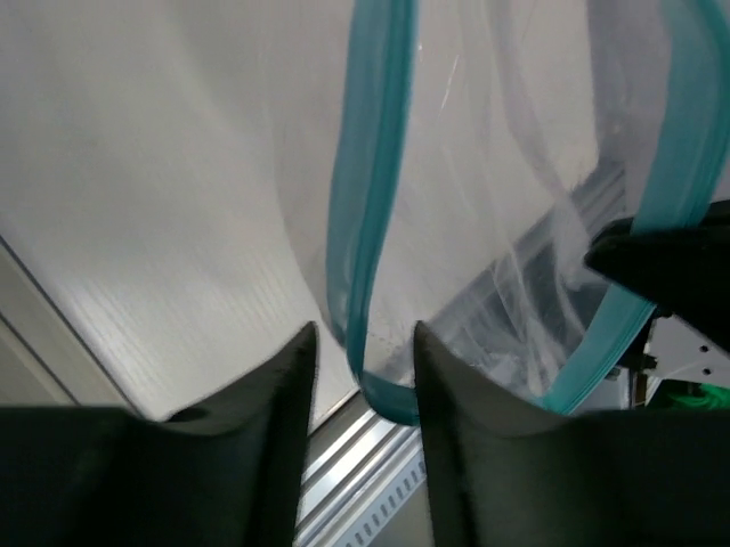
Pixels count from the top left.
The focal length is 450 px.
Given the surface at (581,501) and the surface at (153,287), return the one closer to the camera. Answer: The surface at (581,501).
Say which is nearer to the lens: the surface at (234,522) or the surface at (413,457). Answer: The surface at (234,522).
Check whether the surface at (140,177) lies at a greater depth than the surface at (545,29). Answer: No.
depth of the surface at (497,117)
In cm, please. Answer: Around 42.6 centimetres.
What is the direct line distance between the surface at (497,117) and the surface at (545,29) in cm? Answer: Around 12.1 centimetres.
